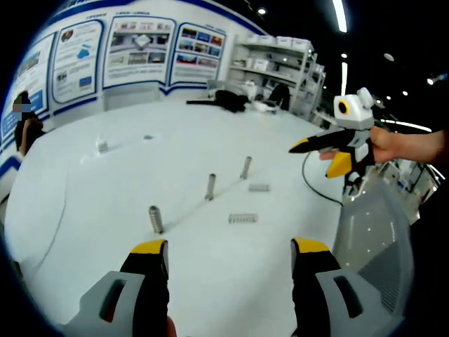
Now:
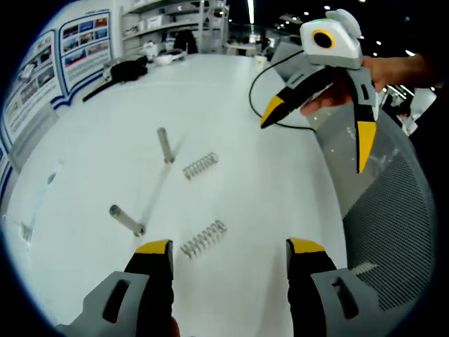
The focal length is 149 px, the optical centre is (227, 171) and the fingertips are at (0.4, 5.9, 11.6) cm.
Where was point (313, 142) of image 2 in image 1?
[336, 213]
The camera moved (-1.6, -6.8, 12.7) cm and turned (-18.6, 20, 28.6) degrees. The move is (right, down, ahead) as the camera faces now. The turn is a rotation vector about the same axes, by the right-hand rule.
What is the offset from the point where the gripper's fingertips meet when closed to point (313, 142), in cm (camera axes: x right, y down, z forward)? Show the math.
Same point in image 1: (336, 213)
Lens distortion: too large to triangulate
Estimated depth ≈ 27.6 cm
Right of the camera ≈ 18.4 cm
Down from the camera ≈ -6.2 cm
Offset = (right, down, depth) - fingertips = (18.4, -6.2, 27.6) - (0.4, 5.9, 11.6) = (18.0, -12.1, 16.0) cm
If I closed now, would that point be between the fingertips? no
